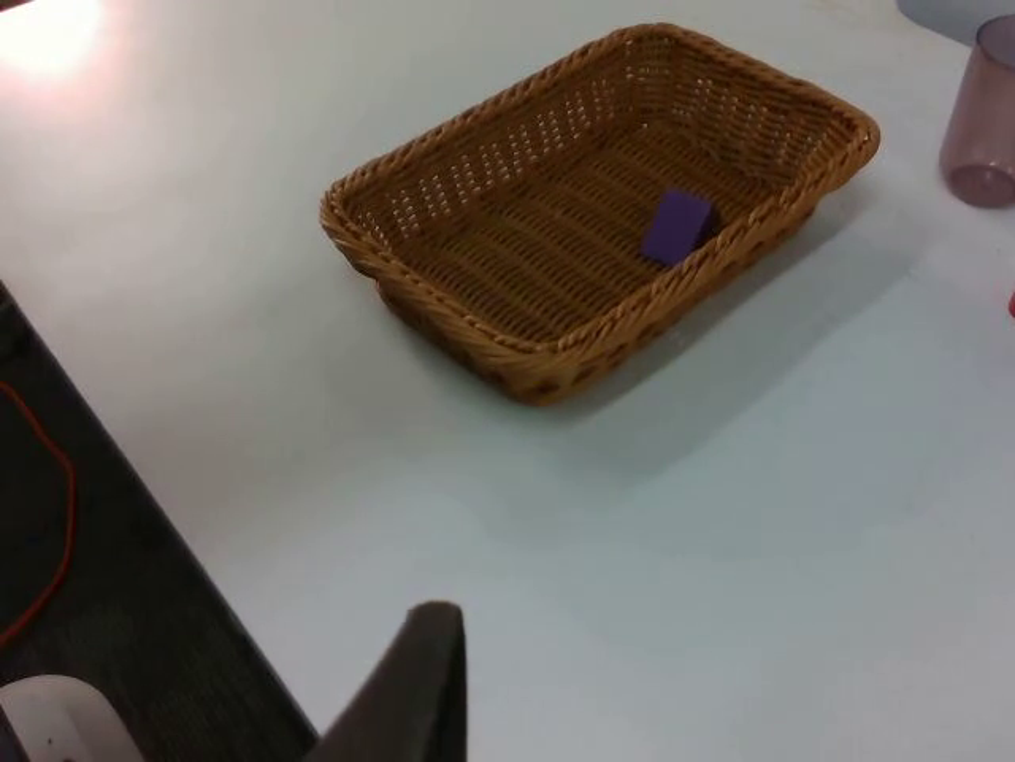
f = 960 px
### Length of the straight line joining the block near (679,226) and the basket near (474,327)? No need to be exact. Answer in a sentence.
A string stretched from the block near (679,226) to the basket near (474,327) would measure 16cm.

